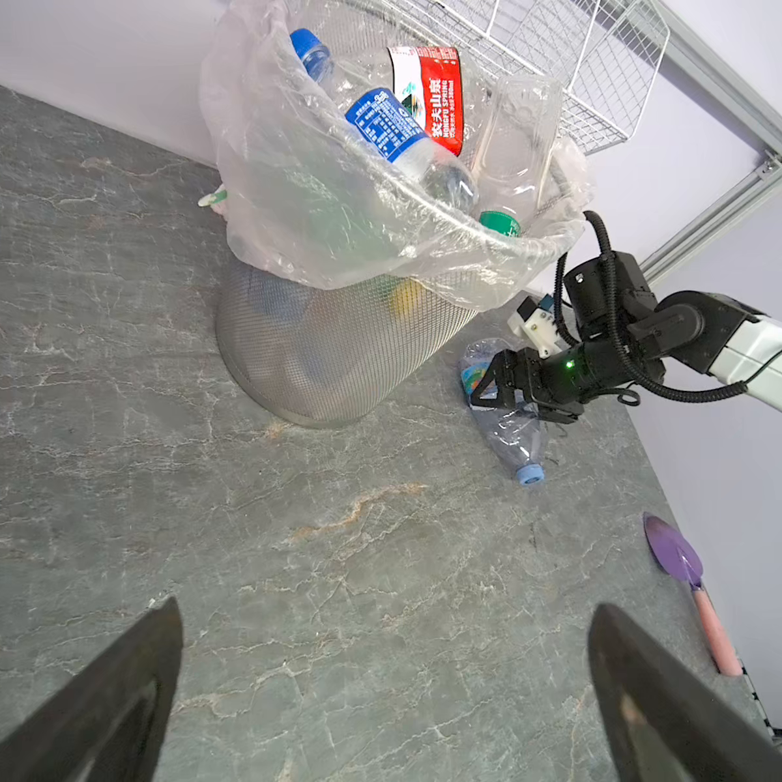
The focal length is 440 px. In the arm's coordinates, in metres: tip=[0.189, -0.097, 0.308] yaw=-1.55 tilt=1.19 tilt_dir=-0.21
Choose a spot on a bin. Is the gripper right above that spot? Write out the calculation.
Bin: pixel (337, 352)
Spot straight below the gripper: (159, 710)
Offset right in the picture ≈ 0.060 m
Offset up in the picture ≈ 0.229 m
Picture right, in the arm's axes = (cos(yaw), sin(yaw)) = (cos(-1.55), sin(-1.55)) = (0.021, -1.000)
Picture up, in the arm's axes = (-sin(yaw), cos(yaw)) = (1.000, 0.021)
Move = offset right × picture right + offset up × picture up = 0.060 × (0.021, -1.000) + 0.229 × (1.000, 0.021) = (0.230, -0.055) m
New position = tip + move = (0.189, -0.097) + (0.230, -0.055) = (0.419, -0.152) m
Length of the move = √(0.230² + (-0.055)²) = 0.236 m
Lined up (within 0.02 m)? 0.236 ≥ 0.02, so no
